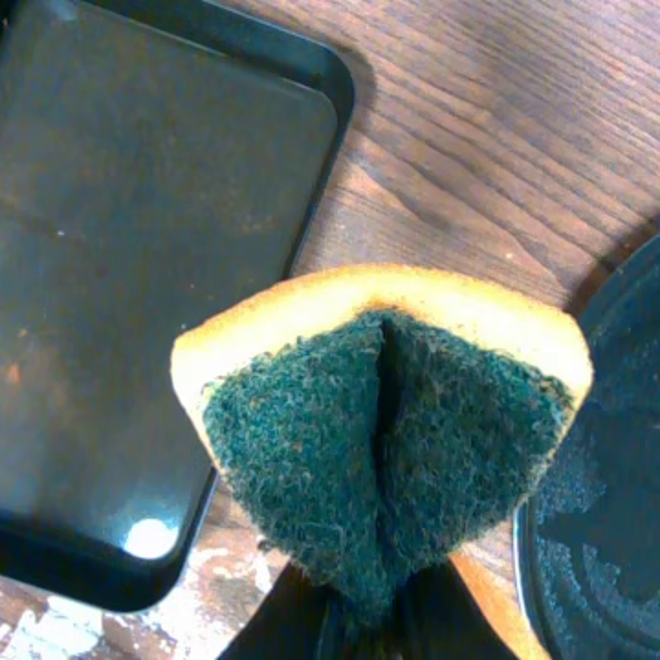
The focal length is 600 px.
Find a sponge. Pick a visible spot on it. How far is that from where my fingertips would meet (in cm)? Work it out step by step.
Where the fingertips would meet: pixel (366, 541), depth ≈ 9.5 cm
Sponge: pixel (385, 384), depth ≈ 7.2 cm
Ahead = object depth − fingertip depth = 7.2 − 9.5 = -2.3 cm
Right of the fingertips ≈ 0.3 cm
Down from the fingertips ≈ -2.7 cm
Distance = √(ahead² + right² + down²) = √((-2.3)² + 0.3² + (-2.7)²) = 3.6 cm
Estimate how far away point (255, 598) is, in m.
0.299
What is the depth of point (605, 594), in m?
0.309
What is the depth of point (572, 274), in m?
0.320
